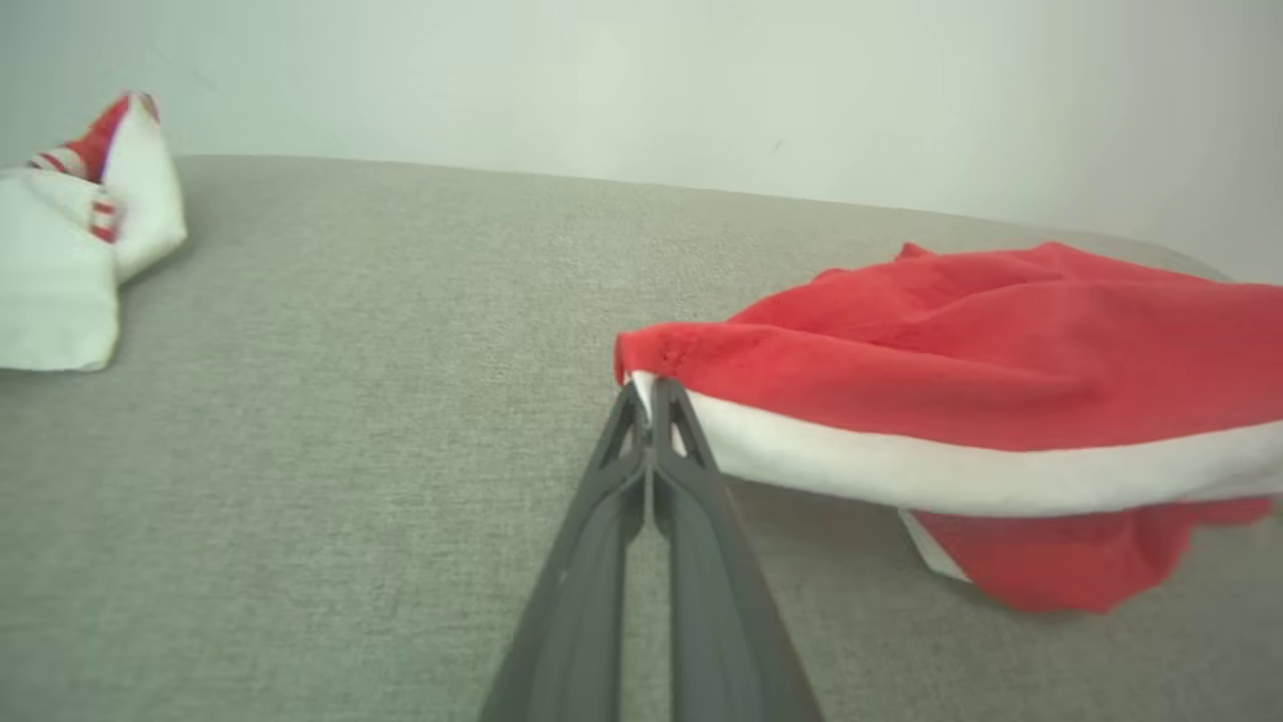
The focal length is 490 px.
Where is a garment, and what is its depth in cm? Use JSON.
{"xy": [1008, 387], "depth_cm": 13.5}
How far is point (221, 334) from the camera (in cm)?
19.2
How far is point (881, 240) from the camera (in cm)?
34.2
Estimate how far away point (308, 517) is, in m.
0.146
